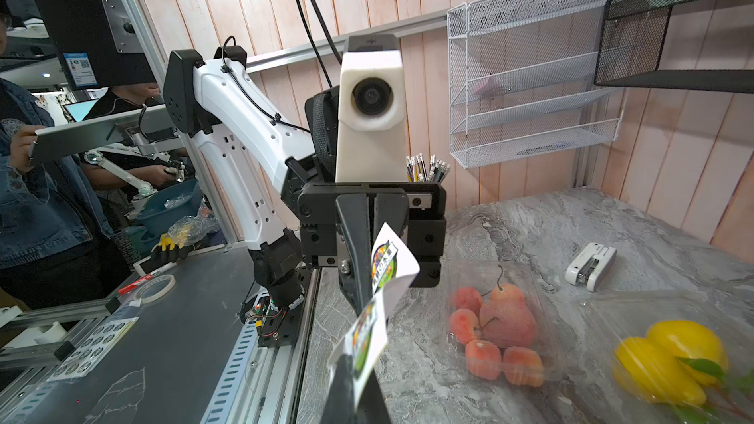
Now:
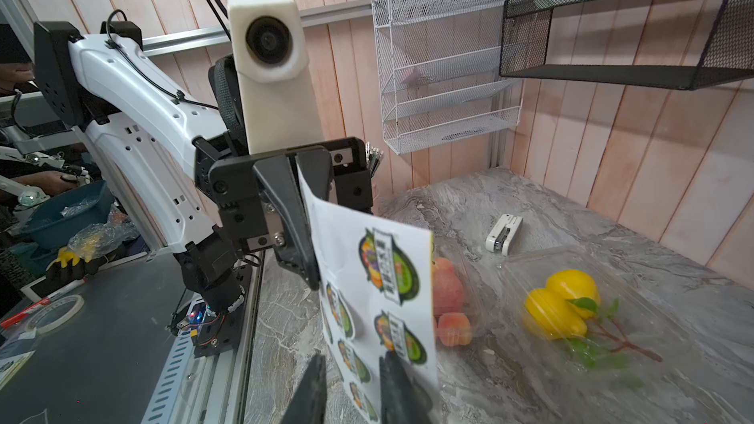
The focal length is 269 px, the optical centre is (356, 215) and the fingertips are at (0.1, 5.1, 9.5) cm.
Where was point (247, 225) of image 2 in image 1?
[320, 245]
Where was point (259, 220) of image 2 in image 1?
[331, 243]
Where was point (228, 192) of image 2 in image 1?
[311, 216]
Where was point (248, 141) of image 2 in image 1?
[336, 174]
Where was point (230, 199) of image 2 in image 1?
[311, 221]
